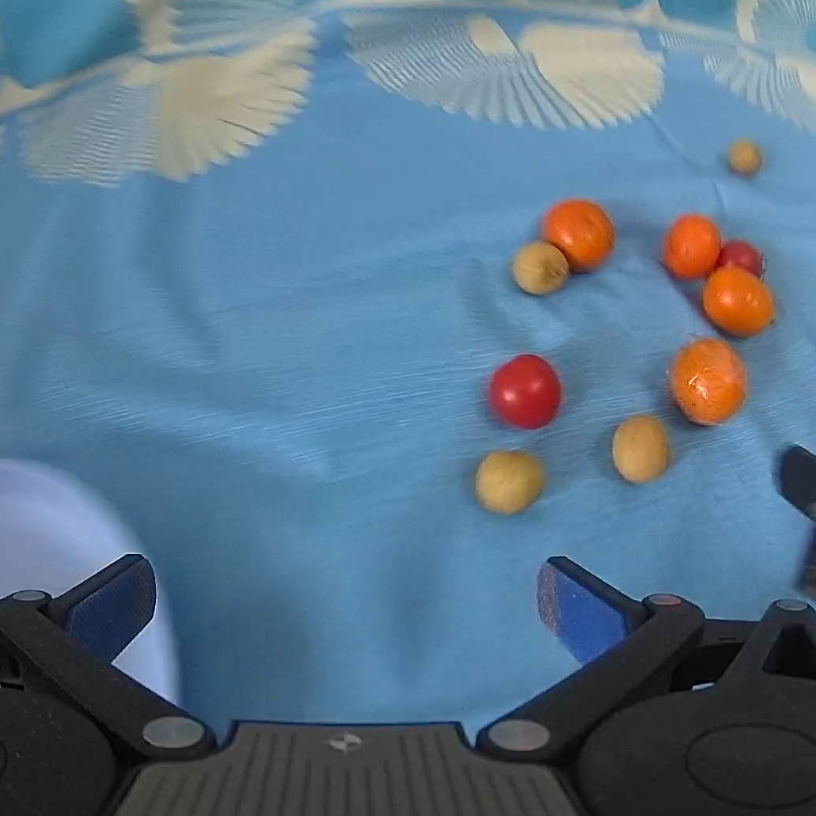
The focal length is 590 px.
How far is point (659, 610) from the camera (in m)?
0.09
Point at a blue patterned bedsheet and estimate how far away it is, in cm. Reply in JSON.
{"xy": [210, 274], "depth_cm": 30.5}
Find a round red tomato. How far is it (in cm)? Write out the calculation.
Pixel: (526, 385)
Edges: (500, 367), (552, 419)
Size in the image = √((552 - 500)² + (419 - 367)²) = 74 px
Real size ≈ 3.1 cm
Distance = focal length · real size / size in the image = 590 · 3.1 / 74 = 24.7 cm
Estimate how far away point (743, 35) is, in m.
0.41
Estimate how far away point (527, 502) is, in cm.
22.3
